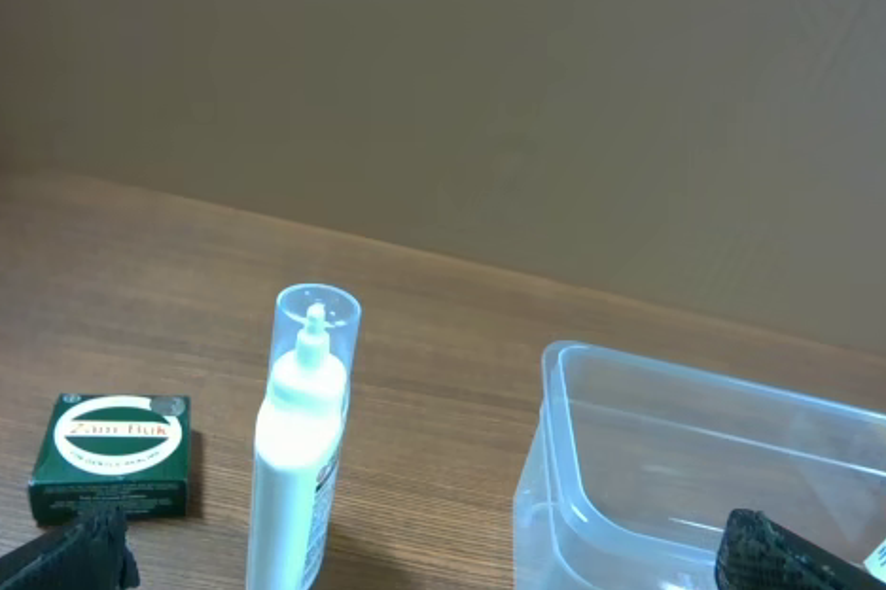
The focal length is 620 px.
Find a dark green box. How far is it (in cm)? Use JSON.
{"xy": [112, 464], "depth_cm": 27.5}
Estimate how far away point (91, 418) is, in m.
0.292
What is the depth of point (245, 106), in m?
0.555
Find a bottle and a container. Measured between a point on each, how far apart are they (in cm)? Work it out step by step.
Bottle: pixel (301, 415), depth ≈ 21.2 cm
Container: pixel (673, 443), depth ≈ 32.8 cm
Gap in the image plane ≈ 17.8 cm
Depth gap = 32.8 - 21.2 = 11.6 cm
Straight-line distance = √(gap in the image plane² + depth gap²) = √(17.8² + 11.6²) = 21.2 cm
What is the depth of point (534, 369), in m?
0.469
